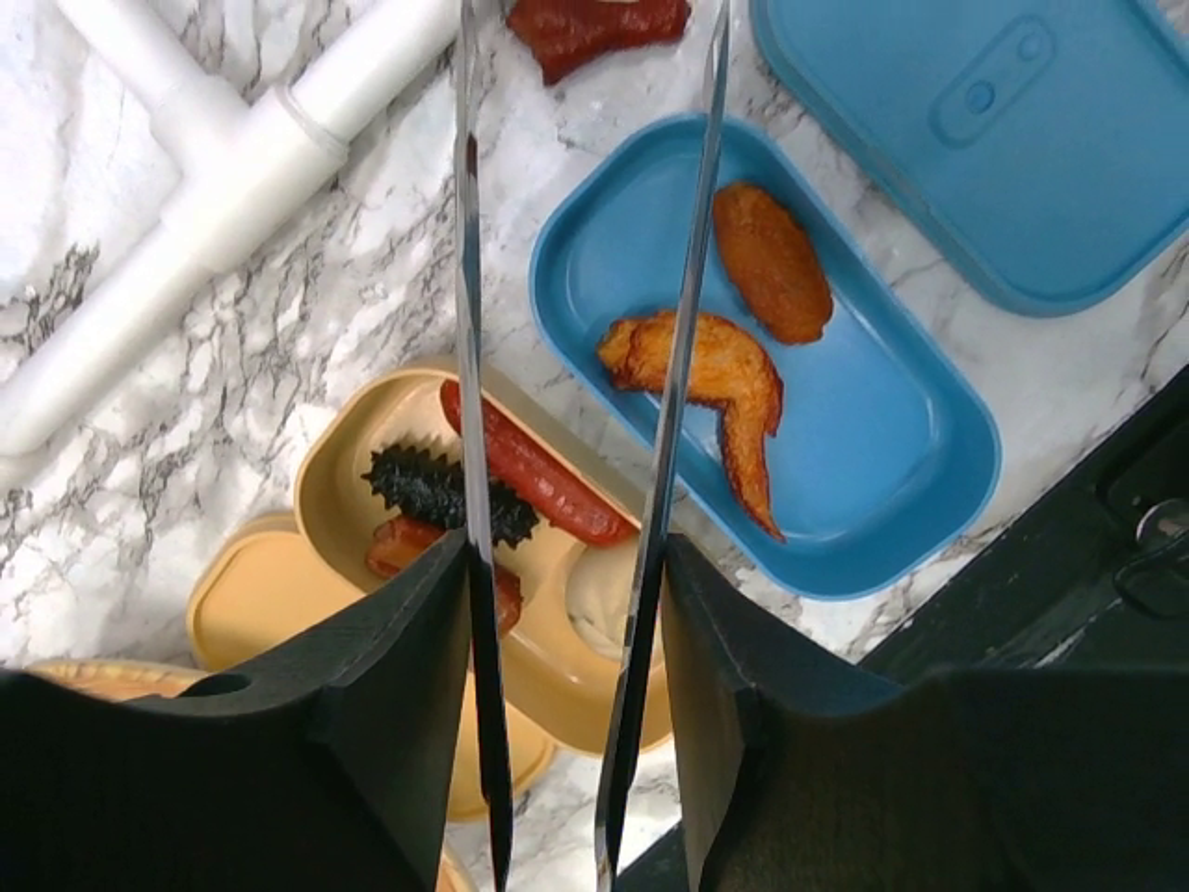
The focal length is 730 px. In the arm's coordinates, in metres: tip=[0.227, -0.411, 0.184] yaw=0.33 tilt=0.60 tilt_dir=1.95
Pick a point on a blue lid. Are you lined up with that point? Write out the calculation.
Blue lid: at (1022, 125)
Where the gripper would land if lowered vertically: (596, 393)
Offset right in the picture ≈ 0.156 m
Offset up in the picture ≈ 0.103 m
Picture right, in the arm's axes = (cos(yaw), sin(yaw)) = (cos(0.33), sin(0.33)) = (0.946, 0.324)
Picture up, in the arm's axes = (-sin(yaw), cos(yaw)) = (-0.324, 0.946)
Move = offset right × picture right + offset up × picture up = 0.156 × (0.946, 0.324) + 0.103 × (-0.324, 0.946) = (0.114, 0.148) m
Target = tip + move = (0.227, -0.411) + (0.114, 0.148) = (0.341, -0.263) m
Distance to move = √(0.114² + 0.148²) = 0.187 m
Lined up (within 0.02 m)? 0.187 ≥ 0.02, so no
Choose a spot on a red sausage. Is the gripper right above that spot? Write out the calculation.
Red sausage: at (571, 506)
Where the gripper would land if lowered vertically: (596, 393)
Offset right in the picture ≈ -0.008 m
Offset up in the picture ≈ -0.039 m
Picture right, in the arm's axes = (cos(yaw), sin(yaw)) = (cos(0.33), sin(0.33)) = (0.946, 0.324)
Picture up, in the arm's axes = (-sin(yaw), cos(yaw)) = (-0.324, 0.946)
Move = offset right × picture right + offset up × picture up = -0.008 × (0.946, 0.324) + (-0.039) × (-0.324, 0.946) = (0.005, -0.039) m
Target = tip + move = (0.227, -0.411) + (0.005, -0.039) = (0.232, -0.450) m
Distance to move = √(0.005² + (-0.039)²) = 0.039 m
Lined up (within 0.02 m)? 0.039 ≥ 0.02, so no
